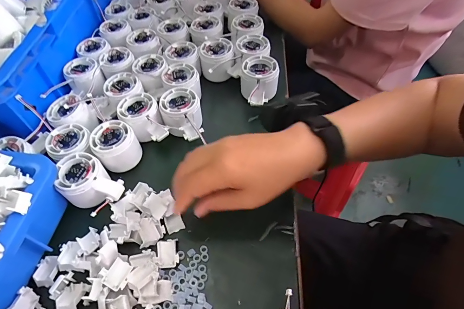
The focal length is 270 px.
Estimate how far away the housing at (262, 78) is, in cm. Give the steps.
Endpoints: (259, 56), (259, 105)
Real size ≈ 7.8 cm
Size in the image = 105 − 56 = 49 px
Distance from the camera = focal length × real size / size in the image = 270 × 7.8 / 49 = 43.0 cm
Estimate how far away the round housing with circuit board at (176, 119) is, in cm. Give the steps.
Endpoints: (185, 88), (185, 139)
Real size ≈ 7.7 cm
Size in the image = 139 − 88 = 51 px
Distance from the camera = focal length × real size / size in the image = 270 × 7.7 / 51 = 40.8 cm
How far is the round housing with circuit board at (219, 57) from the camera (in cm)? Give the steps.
Endpoints: (217, 38), (217, 82)
Real size ≈ 7.6 cm
Size in the image = 82 − 38 = 44 px
Distance from the camera = focal length × real size / size in the image = 270 × 7.6 / 44 = 46.6 cm
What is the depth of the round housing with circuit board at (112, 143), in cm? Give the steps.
Endpoints: (98, 125), (135, 166)
Real size ≈ 7.7 cm
Size in the image = √((135 − 98)² + (166 − 125)²) = 55 px
Distance from the camera = focal length × real size / size in the image = 270 × 7.7 / 55 = 37.8 cm
